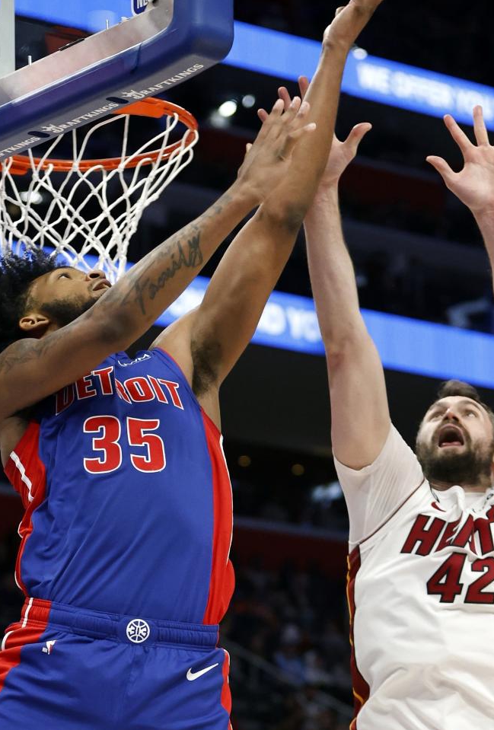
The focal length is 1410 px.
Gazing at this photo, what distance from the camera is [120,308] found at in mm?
3251

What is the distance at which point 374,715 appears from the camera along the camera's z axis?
3.61m

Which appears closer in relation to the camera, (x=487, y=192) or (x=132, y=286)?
(x=132, y=286)

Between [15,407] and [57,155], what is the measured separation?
3433 mm

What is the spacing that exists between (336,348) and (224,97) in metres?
13.3

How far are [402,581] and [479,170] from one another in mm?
1174

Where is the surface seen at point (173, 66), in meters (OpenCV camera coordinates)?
(-0.17, -0.69, 3.24)

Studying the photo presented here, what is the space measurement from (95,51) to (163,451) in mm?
1001

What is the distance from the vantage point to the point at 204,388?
364 centimetres

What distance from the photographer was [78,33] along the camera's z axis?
3638 mm

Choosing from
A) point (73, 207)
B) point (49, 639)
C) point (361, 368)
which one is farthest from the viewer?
point (73, 207)

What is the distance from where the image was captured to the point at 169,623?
323 centimetres

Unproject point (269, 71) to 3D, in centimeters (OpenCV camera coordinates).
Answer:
(25, -320, 1539)

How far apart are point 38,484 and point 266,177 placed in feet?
3.02

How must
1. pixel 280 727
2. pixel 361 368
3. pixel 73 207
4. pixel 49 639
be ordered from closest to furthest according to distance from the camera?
1. pixel 49 639
2. pixel 361 368
3. pixel 73 207
4. pixel 280 727

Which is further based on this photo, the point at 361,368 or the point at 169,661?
the point at 361,368

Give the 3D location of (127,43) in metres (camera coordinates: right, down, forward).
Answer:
(-0.29, -0.77, 3.37)

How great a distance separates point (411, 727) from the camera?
11.6ft

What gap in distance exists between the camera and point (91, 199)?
484 cm

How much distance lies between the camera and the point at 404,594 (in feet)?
12.0

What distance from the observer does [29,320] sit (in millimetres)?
3591

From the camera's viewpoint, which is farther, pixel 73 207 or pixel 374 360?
pixel 73 207

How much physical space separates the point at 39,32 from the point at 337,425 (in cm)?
132
